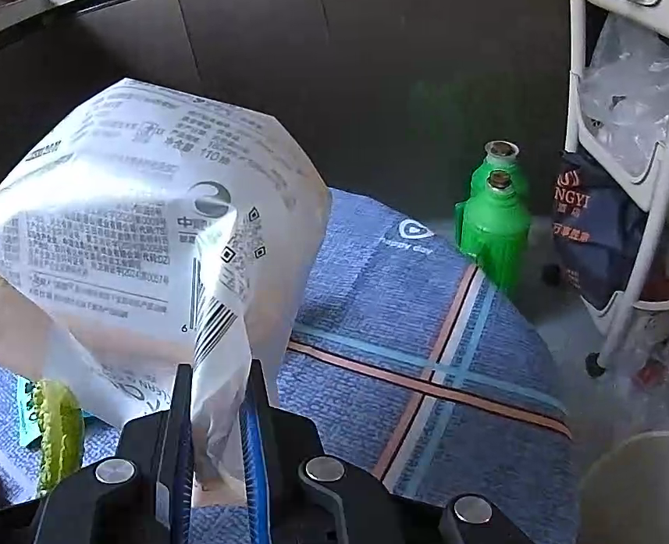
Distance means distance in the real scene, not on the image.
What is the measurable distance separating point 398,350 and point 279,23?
885 millimetres

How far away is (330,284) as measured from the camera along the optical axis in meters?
0.32

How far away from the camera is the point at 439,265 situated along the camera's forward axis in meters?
0.32

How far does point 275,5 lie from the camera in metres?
0.90

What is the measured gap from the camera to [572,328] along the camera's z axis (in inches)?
38.74

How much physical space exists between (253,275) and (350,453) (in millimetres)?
149

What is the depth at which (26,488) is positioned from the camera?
0.20 m

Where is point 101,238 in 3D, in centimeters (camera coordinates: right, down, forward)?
(-5.4, -0.8, 10.2)

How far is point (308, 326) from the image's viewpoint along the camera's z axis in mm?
289

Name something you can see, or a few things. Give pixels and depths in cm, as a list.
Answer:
- white printed plastic bag (145, 249): 10.2 cm
- blue striped mat (426, 358): 26.3 cm

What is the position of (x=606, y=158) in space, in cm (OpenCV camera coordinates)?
(51.5, -19.8, 77.0)

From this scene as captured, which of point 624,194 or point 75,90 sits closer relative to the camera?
point 624,194

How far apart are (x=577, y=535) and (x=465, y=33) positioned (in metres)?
1.01

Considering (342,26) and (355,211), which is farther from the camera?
(342,26)

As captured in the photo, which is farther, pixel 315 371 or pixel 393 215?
pixel 393 215

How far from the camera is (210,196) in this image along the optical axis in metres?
0.10

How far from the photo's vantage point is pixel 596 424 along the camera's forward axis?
790mm

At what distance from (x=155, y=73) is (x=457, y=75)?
69.0 cm
